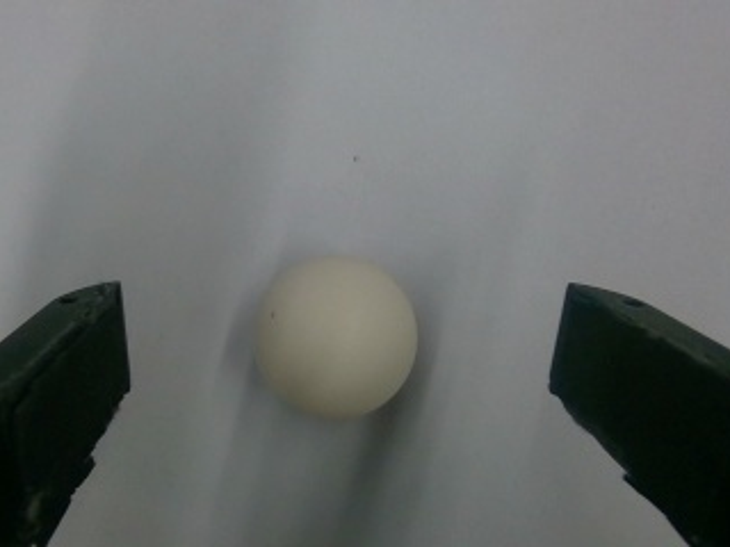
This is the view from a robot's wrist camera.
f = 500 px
width of the ball near (334, 336) in scene - 4 cm.
